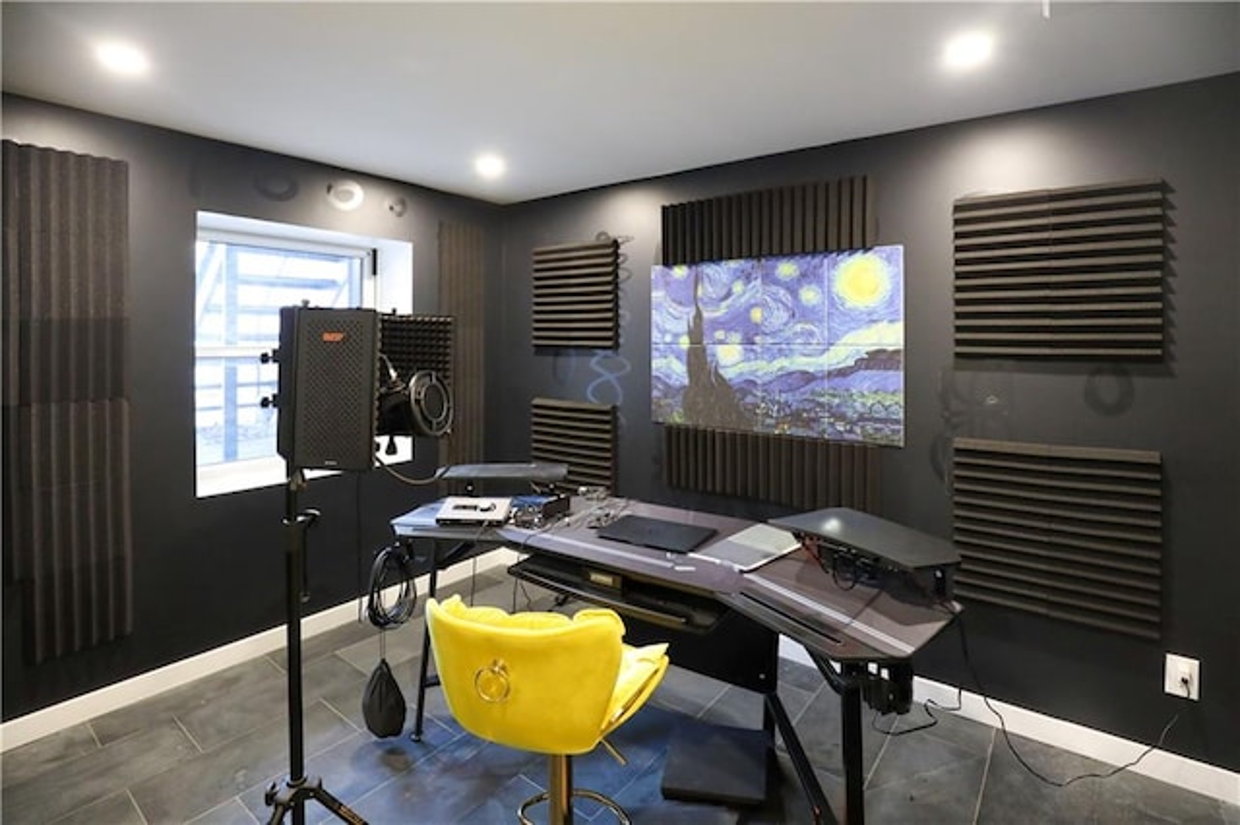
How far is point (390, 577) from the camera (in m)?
2.459
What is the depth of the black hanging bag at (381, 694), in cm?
235.4
